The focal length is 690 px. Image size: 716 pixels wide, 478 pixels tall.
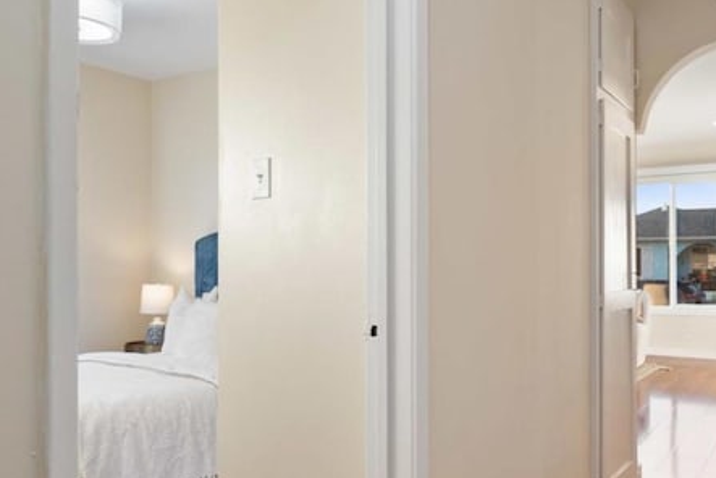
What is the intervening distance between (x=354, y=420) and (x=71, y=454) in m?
1.00

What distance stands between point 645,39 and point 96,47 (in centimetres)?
344

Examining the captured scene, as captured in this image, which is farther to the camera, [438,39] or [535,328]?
[535,328]

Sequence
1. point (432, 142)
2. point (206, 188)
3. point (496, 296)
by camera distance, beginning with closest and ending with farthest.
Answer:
point (432, 142)
point (496, 296)
point (206, 188)

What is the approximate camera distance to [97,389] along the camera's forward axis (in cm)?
302

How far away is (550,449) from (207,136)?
356cm

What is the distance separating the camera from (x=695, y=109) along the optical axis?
663cm

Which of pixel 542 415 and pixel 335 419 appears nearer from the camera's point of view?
pixel 335 419

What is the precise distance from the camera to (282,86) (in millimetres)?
2045

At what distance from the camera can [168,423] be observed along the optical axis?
3.01m

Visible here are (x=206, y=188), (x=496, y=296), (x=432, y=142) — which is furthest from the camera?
(x=206, y=188)

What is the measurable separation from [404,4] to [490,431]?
1.21 meters

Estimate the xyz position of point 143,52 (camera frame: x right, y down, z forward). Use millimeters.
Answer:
(-1435, -1247, 4742)

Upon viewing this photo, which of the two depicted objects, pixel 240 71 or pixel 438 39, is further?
pixel 240 71

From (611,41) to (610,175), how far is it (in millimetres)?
597

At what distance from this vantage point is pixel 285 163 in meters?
2.03

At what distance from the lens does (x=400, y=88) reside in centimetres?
168

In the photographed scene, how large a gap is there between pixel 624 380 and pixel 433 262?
1892 millimetres

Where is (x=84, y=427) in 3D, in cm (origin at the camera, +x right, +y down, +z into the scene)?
(-106, 74, 273)

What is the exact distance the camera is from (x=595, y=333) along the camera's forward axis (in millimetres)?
2834

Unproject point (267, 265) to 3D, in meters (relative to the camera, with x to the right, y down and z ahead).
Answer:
(-0.27, 0.08, 2.05)

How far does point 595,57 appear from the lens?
285cm

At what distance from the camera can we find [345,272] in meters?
1.88
